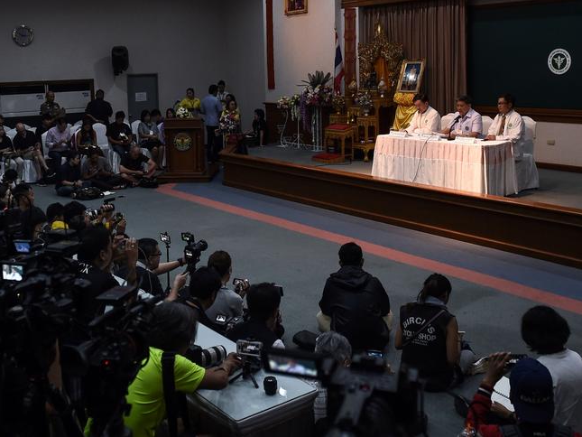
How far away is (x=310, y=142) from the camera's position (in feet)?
42.2

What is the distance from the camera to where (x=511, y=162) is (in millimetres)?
8124

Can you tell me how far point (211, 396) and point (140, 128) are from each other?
9.80 meters

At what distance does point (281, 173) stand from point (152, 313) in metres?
7.59

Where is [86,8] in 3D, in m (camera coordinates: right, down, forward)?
(-3.79, -3.88, 13.84)

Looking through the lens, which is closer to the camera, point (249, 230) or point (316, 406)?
point (316, 406)

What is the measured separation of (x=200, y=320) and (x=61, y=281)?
159 cm

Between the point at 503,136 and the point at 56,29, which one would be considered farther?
the point at 56,29

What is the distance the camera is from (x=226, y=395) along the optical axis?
9.85 ft

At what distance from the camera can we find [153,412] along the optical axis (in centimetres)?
277

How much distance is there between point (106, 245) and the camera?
3965 millimetres

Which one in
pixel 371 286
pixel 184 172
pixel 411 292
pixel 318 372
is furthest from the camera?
pixel 184 172

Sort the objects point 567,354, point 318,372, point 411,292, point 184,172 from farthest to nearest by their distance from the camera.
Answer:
1. point 184,172
2. point 411,292
3. point 567,354
4. point 318,372

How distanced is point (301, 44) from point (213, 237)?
6.14 m

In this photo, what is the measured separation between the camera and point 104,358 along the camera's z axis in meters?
2.11

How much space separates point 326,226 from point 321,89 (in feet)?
13.5

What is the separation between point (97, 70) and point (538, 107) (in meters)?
8.16

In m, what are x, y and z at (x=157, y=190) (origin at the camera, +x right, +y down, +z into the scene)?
(-1.95, -0.41, 10.89)

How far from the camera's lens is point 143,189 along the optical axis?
11017mm

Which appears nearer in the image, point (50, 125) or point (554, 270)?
point (554, 270)

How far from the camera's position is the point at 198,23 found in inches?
598

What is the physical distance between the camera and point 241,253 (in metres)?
7.33

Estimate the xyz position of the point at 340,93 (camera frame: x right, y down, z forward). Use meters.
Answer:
(0.80, -2.02, 12.06)
